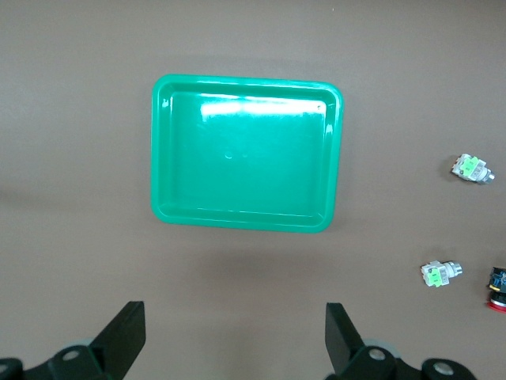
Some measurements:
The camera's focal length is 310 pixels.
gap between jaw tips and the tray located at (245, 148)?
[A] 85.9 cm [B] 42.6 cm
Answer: B
